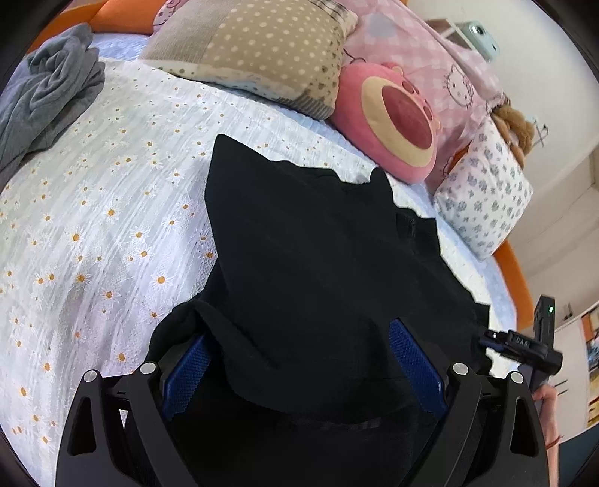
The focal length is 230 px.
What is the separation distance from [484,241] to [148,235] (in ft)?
3.02

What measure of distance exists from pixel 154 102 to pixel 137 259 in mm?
219

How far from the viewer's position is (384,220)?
28.3 cm

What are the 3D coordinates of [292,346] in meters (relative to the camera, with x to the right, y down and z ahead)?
(-0.006, 0.048, 0.118)

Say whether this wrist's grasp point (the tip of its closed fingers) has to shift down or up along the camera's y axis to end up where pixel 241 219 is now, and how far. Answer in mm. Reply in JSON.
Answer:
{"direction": "up", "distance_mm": 59}

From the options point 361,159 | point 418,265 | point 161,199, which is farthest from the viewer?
point 361,159

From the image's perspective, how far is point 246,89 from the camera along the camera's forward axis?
1.092 feet

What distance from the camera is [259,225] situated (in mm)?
144

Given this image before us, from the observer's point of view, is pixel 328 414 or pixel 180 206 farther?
pixel 180 206

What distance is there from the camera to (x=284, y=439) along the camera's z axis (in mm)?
106

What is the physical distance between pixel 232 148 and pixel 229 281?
0.375 feet

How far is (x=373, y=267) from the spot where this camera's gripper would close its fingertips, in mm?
111

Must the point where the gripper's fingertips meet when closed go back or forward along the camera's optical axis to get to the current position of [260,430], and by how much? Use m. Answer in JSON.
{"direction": "back", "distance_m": 0.026}

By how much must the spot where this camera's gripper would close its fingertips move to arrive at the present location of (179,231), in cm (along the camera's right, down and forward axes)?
(-9.2, -5.5, 2.4)

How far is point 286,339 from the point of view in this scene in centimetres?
11.8

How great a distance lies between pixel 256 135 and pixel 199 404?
0.29m

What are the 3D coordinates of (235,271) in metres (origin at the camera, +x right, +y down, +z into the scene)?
(-0.037, 0.007, 0.125)

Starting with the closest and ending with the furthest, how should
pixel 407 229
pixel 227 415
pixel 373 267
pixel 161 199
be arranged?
pixel 227 415, pixel 161 199, pixel 373 267, pixel 407 229

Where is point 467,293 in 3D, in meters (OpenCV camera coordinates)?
(0.314, 0.067, 0.352)

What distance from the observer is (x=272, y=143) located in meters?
0.27

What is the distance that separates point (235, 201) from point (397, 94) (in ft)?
1.54

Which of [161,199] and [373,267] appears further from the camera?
[373,267]

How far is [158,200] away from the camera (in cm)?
15.7

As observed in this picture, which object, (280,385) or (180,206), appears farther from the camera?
(180,206)

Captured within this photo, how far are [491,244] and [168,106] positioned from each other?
0.99 metres

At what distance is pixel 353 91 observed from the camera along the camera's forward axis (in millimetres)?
378

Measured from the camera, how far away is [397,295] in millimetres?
212
